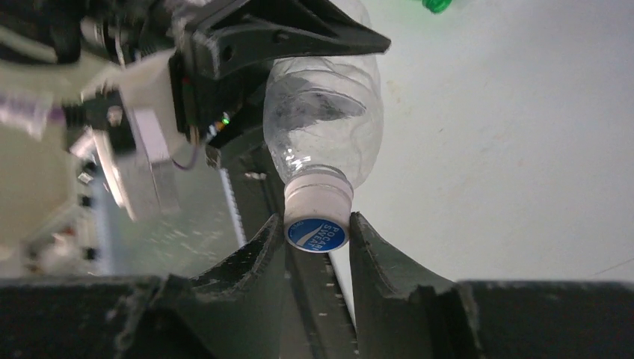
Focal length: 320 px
Distance of the surface at (x=260, y=78) from camera < 4 inches?
A) No
B) Yes
A
Taking 27 inches as the threshold, is the surface at (x=496, y=61) beyond it from the camera?
A) Yes
B) No
B
Could you estimate how far the surface at (x=237, y=279) is from the camera?
A) 1.1 inches
B) 2.9 inches
C) 0.7 inches
D) 1.8 inches
B
Would you say the surface at (x=260, y=87) or the surface at (x=617, y=23) is farther from the camera?
A) the surface at (x=617, y=23)
B) the surface at (x=260, y=87)
A
